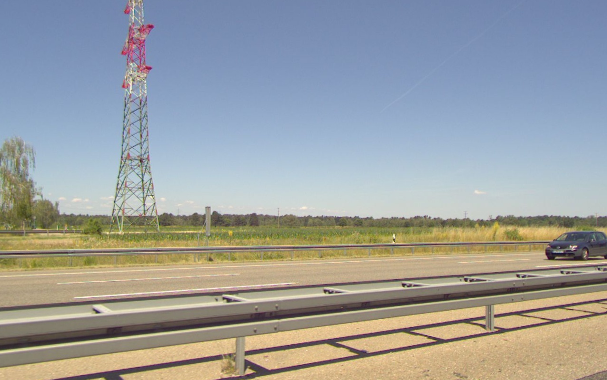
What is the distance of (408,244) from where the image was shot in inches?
1387

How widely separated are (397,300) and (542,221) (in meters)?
54.3

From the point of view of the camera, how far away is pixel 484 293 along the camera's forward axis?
6252 millimetres

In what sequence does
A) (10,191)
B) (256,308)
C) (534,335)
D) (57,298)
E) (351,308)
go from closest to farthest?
1. (256,308)
2. (351,308)
3. (534,335)
4. (57,298)
5. (10,191)

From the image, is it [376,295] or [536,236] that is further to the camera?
[536,236]

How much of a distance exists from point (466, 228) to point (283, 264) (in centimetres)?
2647

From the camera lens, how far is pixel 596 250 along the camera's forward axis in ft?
85.8

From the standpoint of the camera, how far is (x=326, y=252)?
93.7ft

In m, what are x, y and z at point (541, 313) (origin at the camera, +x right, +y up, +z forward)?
(3.80, -1.92, 7.89)

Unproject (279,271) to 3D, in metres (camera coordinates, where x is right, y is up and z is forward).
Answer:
(-0.84, -2.64, 15.63)

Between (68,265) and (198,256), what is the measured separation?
7.79m

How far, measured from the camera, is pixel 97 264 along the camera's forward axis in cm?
1963

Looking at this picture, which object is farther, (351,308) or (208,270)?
(208,270)

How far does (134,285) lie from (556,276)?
9115 millimetres

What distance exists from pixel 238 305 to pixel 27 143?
187ft

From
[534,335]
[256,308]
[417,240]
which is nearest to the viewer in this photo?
[256,308]

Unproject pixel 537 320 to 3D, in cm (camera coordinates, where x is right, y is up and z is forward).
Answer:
(348, -189, 737)

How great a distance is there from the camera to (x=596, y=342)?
6.03m

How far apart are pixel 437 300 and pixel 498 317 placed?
2.48 meters

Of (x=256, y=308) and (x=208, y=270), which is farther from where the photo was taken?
(x=208, y=270)

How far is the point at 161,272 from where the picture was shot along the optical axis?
1543 centimetres

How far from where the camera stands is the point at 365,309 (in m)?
4.98

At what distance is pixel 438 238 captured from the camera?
33.8m
